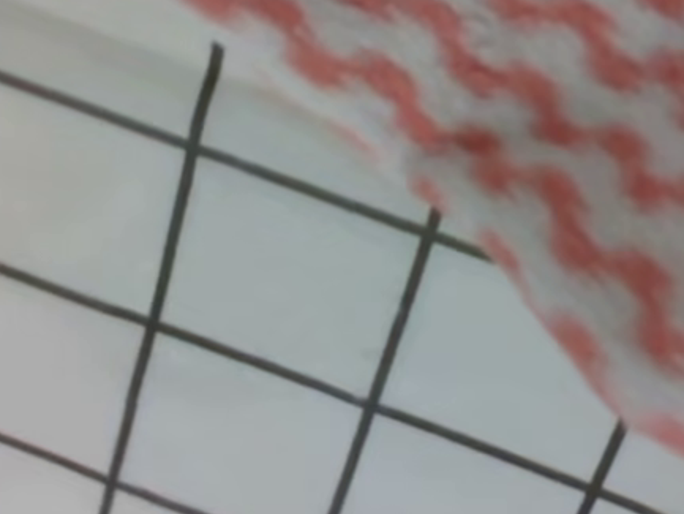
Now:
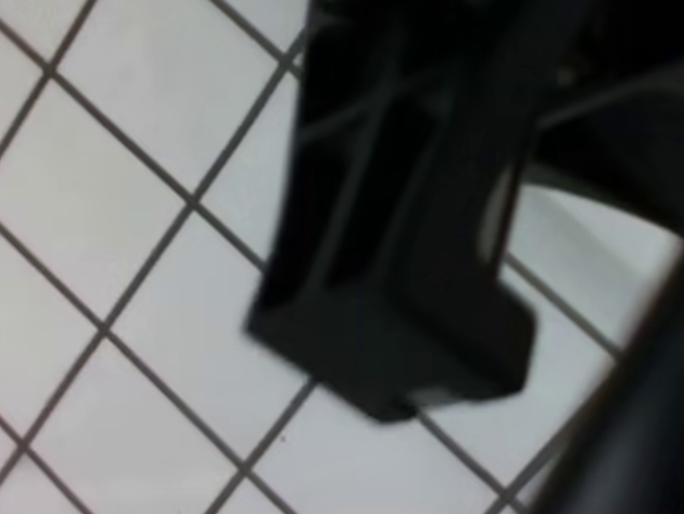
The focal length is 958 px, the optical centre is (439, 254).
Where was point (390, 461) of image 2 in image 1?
[53, 331]
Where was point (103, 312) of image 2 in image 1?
out of view
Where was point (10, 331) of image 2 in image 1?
out of view
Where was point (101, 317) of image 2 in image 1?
out of view
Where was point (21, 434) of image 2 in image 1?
out of view
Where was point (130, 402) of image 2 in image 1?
out of view
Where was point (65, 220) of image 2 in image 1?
out of view
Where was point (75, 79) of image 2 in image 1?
out of view
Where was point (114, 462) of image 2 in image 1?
out of view
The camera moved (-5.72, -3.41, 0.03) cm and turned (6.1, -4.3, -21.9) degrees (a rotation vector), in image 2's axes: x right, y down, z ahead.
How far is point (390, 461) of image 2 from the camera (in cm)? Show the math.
Same point in image 1: (53, 331)
Lens distortion: small
With the camera's turn undone = (53, 331) rotated by (-6.1, 4.3, 21.9) degrees = (111, 295)
Shift in x = 111 − 390 = -279 px
Pixels from centre = 111 − 439 = -328 px
Depth = (focal length × move right − pixels from centre × move ahead) / shift = (958 × (-5.72) − (-328) × 0.03) / (-279) = (-5479.76 − (-9.84)) / (-279) = -5469.92 / (-279) = 19.6 cm
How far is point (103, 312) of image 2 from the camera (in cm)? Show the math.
Same point in image 1: out of view, so can't triangulate
Estimated depth ≈ 22.1 cm
